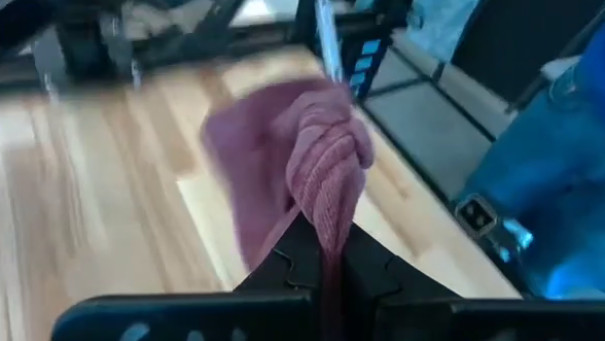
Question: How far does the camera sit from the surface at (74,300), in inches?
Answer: Approx. 12.3 inches

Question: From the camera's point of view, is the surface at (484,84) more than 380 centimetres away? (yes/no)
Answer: No

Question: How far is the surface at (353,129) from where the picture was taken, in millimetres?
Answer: Approx. 104 millimetres

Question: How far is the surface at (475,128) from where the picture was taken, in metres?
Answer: Approx. 2.123 metres

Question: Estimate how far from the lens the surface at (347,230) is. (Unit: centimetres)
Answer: Approx. 8.8 centimetres

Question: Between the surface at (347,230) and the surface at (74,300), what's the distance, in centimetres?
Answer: Approx. 33.9 centimetres

